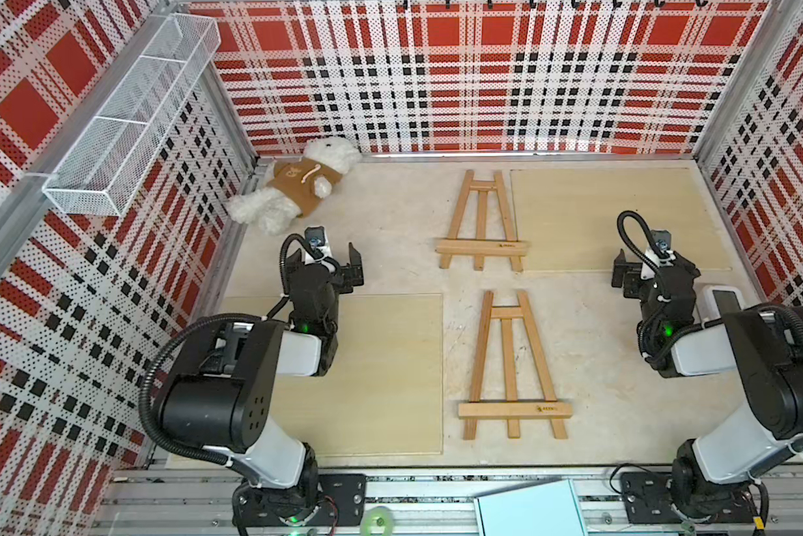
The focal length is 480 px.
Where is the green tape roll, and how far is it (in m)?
(382, 512), 0.741 m
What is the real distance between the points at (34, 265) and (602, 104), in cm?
112.3
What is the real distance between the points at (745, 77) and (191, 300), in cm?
130.6
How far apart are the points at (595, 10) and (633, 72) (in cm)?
20.0
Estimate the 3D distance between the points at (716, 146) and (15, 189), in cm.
136.0
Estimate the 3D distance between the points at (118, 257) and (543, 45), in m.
0.906
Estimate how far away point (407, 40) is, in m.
1.028
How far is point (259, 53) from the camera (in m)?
1.039
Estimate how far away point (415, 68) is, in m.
1.093
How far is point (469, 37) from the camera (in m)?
1.028
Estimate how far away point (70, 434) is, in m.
0.691
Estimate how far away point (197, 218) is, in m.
1.046
